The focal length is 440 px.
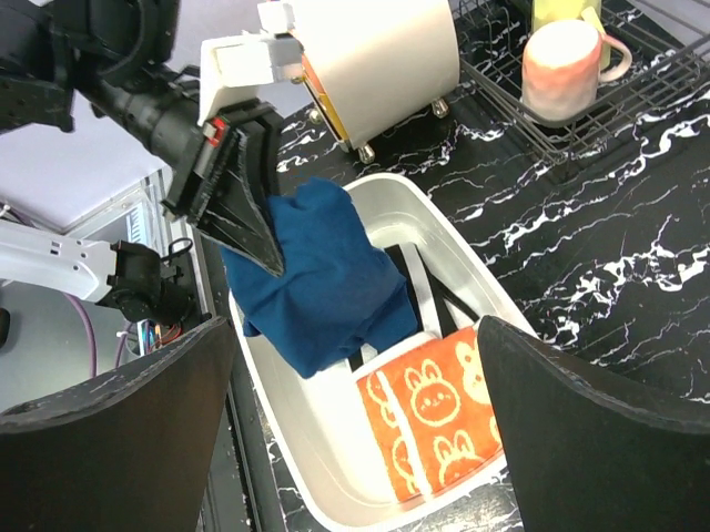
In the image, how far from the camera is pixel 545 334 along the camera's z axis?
1.571 feet

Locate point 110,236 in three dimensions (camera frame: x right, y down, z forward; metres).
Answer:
(-0.459, -0.063, 0.795)

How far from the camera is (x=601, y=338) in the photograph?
0.458 meters

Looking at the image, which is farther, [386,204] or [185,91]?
[386,204]

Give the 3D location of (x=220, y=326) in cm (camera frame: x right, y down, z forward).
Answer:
(-4.3, 1.7, 13.4)

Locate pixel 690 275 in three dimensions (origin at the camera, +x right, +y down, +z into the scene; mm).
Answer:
(349, 5, 452)

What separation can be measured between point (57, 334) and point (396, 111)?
2.216 feet

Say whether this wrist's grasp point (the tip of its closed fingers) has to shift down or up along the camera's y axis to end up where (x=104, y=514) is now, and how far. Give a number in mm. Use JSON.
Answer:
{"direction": "down", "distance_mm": 23}

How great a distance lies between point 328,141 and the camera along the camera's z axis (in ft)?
2.304

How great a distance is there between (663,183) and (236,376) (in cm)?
58.6

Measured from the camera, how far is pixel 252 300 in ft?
1.181

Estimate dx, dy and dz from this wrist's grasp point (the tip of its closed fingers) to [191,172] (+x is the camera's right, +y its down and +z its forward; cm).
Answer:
(-11.7, -8.9, 15.6)

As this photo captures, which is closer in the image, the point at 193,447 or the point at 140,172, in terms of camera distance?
the point at 193,447

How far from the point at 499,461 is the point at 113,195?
0.813 m

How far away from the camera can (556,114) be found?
0.527 meters

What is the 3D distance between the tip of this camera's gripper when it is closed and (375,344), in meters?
0.340

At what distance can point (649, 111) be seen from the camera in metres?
0.537

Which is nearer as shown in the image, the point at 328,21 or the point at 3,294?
the point at 328,21

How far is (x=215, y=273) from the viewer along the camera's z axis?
0.680 metres

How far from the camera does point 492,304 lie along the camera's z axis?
0.472 metres

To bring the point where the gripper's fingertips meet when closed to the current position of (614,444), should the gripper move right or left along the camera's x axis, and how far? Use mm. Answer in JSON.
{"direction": "right", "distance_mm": 43}

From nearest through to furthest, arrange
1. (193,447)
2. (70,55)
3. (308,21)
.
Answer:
1. (193,447)
2. (70,55)
3. (308,21)

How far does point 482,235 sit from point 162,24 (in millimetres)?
409

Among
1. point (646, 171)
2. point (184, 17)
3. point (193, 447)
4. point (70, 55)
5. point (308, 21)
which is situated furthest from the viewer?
point (184, 17)

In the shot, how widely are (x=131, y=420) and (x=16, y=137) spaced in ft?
2.685

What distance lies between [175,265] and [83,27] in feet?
1.560

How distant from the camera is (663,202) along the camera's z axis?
0.490m
